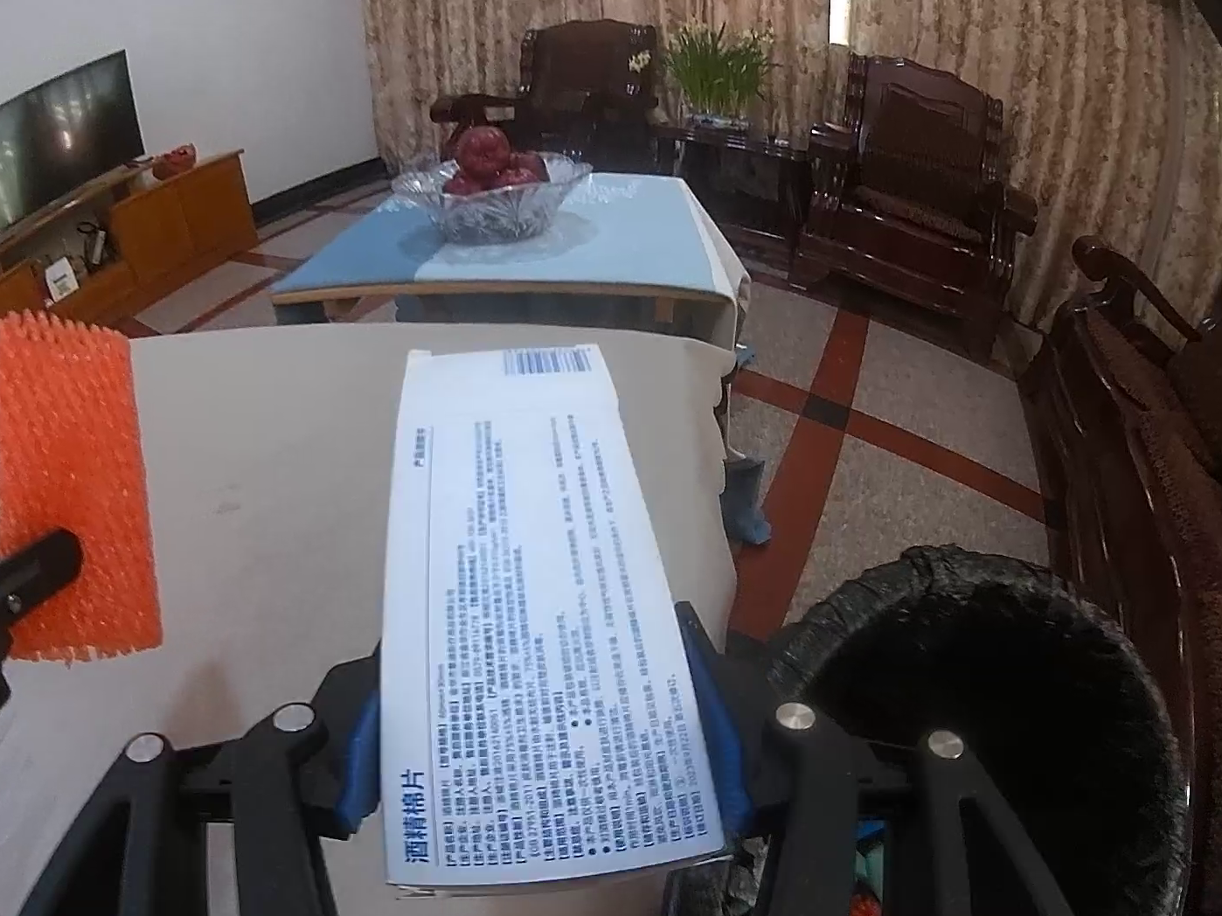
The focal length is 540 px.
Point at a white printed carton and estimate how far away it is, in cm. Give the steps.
Position in the image: (535, 597)
Edge pixels: (383, 624), (674, 607)
Size in the image = √((674 − 383)² + (624 − 607)²) = 291 px
Physical size ≈ 5.2 cm
Distance from the camera = focal length × physical size ÷ size in the image = 540 × 5.2 ÷ 291 = 9.6 cm
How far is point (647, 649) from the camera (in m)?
0.088
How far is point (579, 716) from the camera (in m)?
0.080
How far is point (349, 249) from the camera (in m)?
0.699
